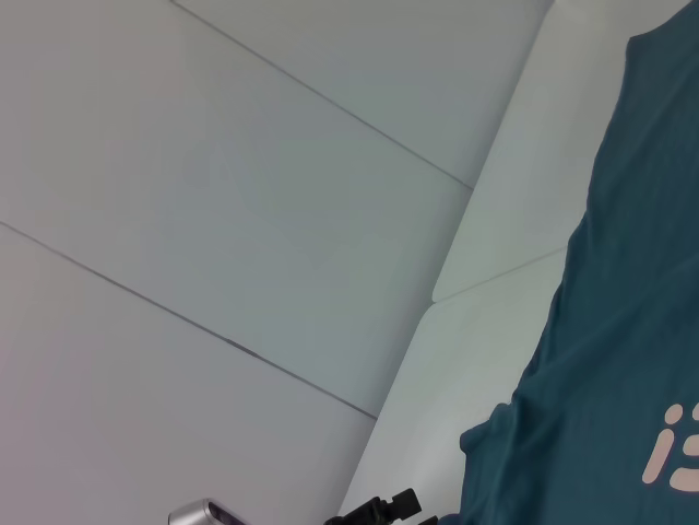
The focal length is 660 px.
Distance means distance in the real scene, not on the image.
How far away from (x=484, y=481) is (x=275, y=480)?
42.0 centimetres

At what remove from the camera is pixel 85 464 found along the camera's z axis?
0.836m

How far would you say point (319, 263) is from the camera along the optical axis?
0.977m

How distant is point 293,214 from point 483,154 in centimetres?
34.7

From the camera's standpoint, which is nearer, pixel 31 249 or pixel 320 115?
pixel 31 249

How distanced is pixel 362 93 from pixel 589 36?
1.110ft

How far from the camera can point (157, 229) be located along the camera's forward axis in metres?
0.909

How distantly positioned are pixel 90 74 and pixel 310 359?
0.495m

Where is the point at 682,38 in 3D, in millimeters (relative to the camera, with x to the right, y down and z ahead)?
(316, -220, 647)

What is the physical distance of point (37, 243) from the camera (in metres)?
0.857

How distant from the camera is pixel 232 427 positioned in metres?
0.900

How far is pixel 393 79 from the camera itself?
3.500 ft

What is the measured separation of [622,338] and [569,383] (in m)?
0.056

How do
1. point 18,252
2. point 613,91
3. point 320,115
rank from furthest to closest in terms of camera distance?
point 320,115 → point 18,252 → point 613,91

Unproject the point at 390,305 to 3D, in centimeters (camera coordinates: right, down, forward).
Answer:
(5.2, 6.0, 100.4)

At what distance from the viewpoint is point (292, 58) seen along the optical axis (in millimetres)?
1014

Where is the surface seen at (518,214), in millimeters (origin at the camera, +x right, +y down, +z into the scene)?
(200, -63, 819)

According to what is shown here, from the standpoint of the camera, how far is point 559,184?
751mm

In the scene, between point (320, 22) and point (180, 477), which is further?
point (320, 22)

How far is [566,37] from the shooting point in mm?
1004

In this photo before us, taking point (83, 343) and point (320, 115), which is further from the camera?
point (320, 115)

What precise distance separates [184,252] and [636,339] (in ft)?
2.049

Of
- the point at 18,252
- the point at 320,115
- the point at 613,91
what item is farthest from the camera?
the point at 320,115
